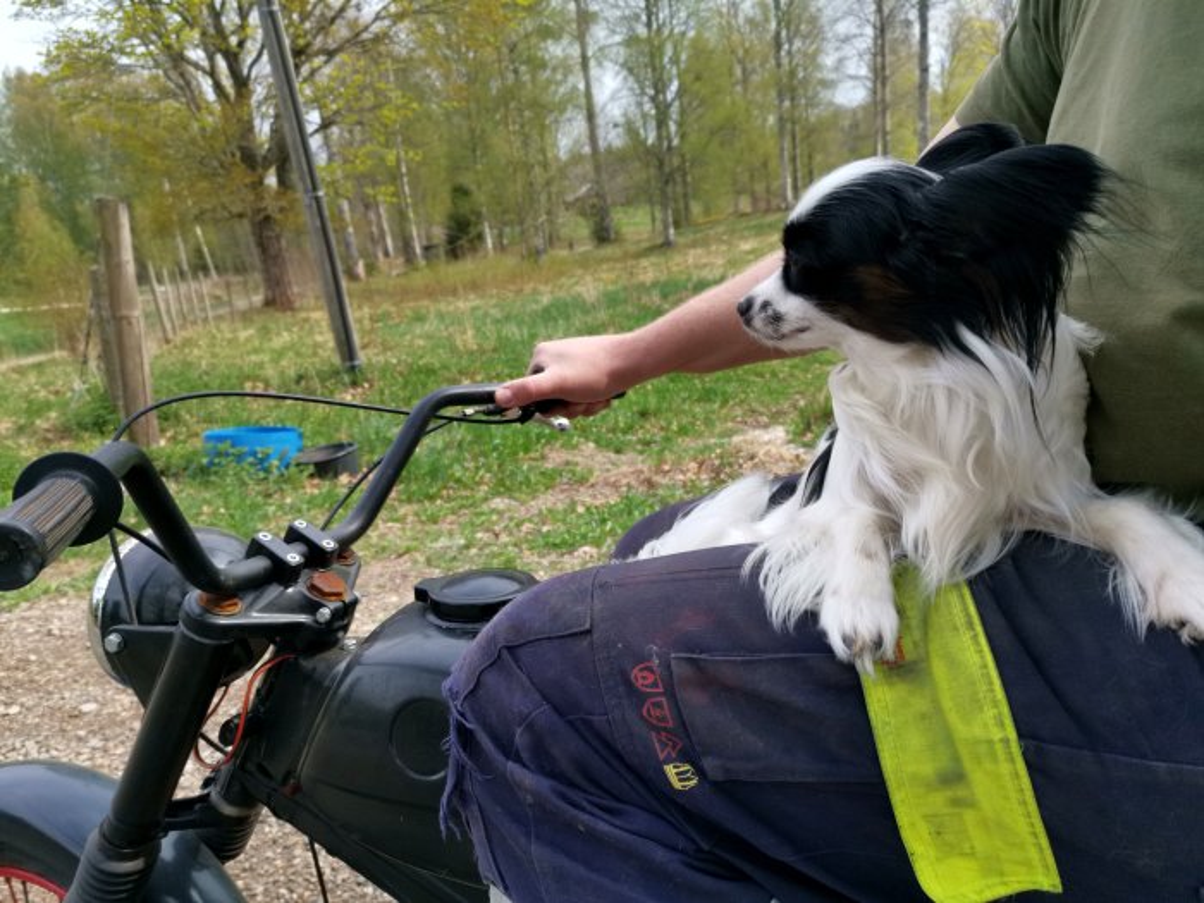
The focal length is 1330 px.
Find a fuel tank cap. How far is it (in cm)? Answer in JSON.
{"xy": [472, 594], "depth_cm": 102.3}
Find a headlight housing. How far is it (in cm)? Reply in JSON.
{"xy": [152, 611], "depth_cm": 99.3}
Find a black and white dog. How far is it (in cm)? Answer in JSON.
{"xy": [943, 394], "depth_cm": 96.7}
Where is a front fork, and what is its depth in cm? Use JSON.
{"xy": [150, 773], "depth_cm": 92.7}
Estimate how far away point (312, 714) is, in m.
0.980
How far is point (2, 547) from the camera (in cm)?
72.5
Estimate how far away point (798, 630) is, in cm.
85.9
